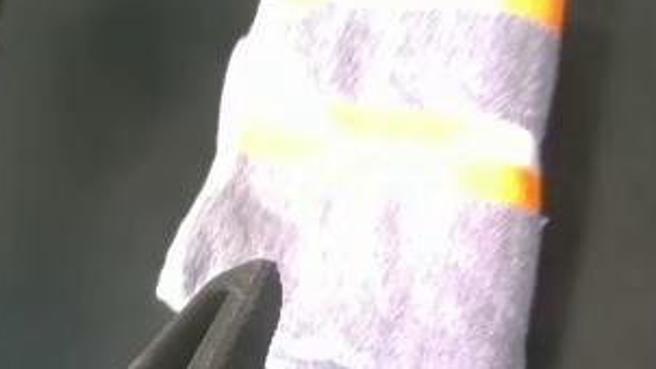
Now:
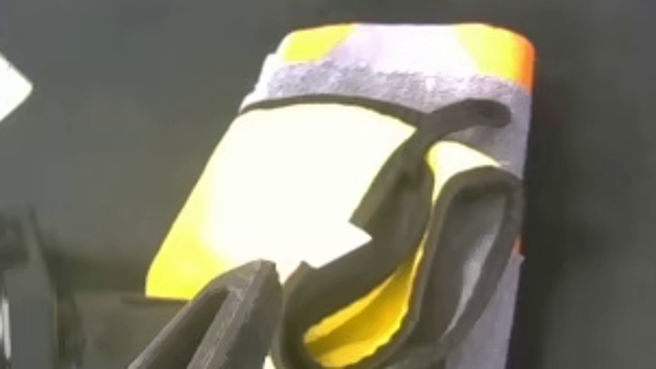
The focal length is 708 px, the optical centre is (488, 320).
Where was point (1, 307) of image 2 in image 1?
moved
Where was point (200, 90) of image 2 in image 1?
[192, 29]
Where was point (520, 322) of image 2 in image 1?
[540, 290]
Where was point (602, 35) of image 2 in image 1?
out of view
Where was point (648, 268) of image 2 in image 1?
out of view
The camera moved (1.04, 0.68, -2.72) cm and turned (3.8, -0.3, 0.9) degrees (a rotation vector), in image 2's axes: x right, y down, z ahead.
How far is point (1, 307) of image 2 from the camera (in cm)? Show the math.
Match in image 1: it moved, so can't triangulate
Depth ≈ 26.2 cm
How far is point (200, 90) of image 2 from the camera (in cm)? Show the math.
Match in image 1: (192, 29)
Lens distortion: small
Without the rotation = (192, 29) rotated by (-3.8, 0.3, -0.9) degrees = (199, 88)
Parallax in y = 88 - 90 = -2 px, too small to triangulate
Depth ≈ 44.5 cm
